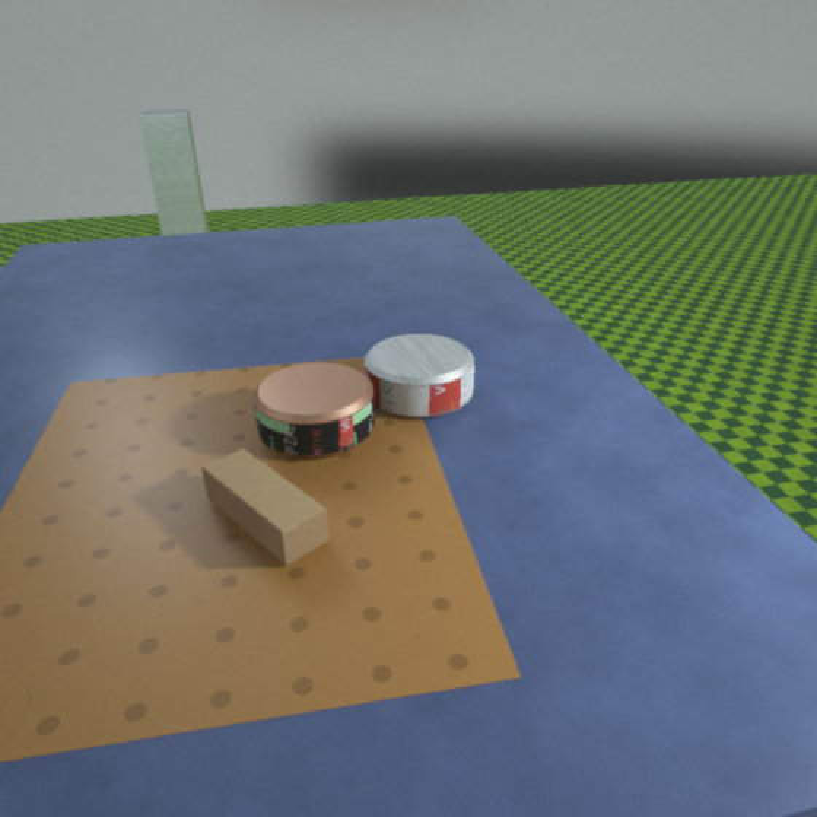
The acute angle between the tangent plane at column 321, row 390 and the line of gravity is 90°.
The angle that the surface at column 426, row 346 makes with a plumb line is 90°.
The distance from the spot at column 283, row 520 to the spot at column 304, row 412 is 3.8 inches.
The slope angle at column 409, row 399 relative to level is 90°.
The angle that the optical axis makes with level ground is 31°.
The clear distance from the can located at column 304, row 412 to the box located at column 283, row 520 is 1.2 inches.
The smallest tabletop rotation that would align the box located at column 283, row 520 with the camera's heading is 44°.
